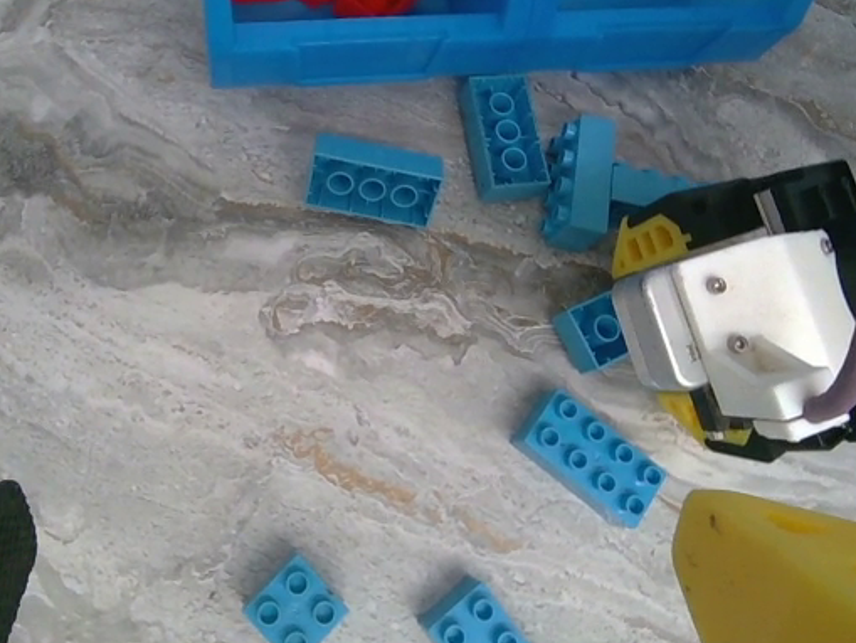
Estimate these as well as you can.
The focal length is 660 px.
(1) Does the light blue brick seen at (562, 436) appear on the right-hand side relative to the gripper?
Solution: yes
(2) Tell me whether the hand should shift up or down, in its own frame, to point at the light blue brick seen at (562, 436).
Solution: down
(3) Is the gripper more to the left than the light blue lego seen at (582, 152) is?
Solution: yes
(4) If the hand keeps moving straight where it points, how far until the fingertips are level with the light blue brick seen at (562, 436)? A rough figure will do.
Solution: 18 cm
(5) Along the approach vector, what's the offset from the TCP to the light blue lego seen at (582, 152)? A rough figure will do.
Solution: 26 cm
